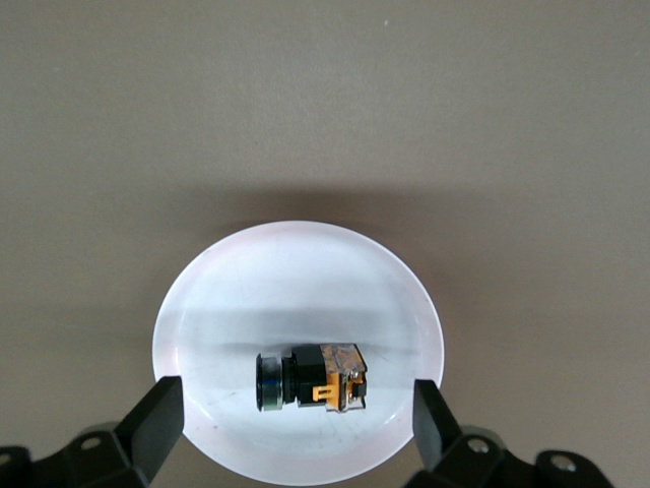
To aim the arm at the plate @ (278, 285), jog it 1 inch left and 1 inch up.
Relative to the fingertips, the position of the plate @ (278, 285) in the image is higher.
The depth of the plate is 10 inches.
